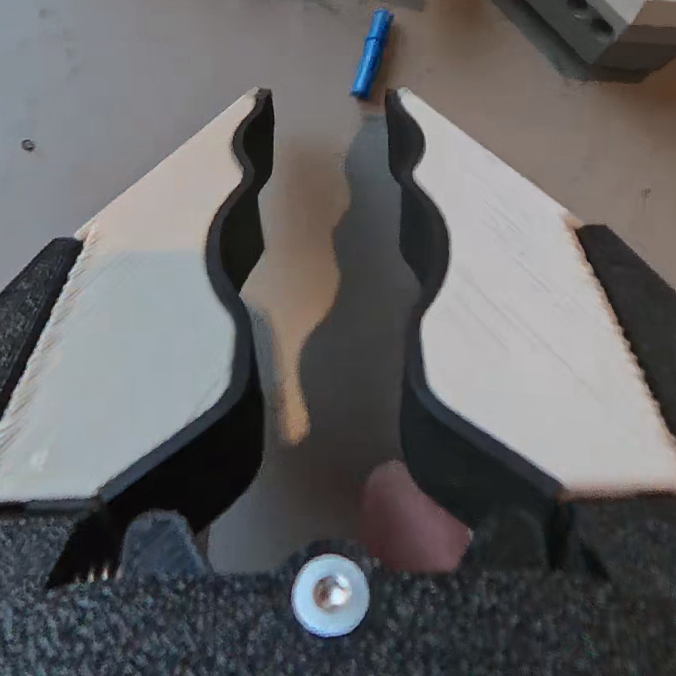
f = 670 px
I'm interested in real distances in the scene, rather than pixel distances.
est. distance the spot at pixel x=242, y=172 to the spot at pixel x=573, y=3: 10 cm
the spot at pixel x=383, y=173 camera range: 16 cm
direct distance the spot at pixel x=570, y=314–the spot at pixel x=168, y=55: 12 cm
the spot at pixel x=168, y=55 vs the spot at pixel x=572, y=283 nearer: The spot at pixel x=572, y=283
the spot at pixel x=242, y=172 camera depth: 10 cm
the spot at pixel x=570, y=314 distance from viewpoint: 8 cm
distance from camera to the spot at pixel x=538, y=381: 8 cm
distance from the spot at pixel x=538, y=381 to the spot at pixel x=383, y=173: 9 cm
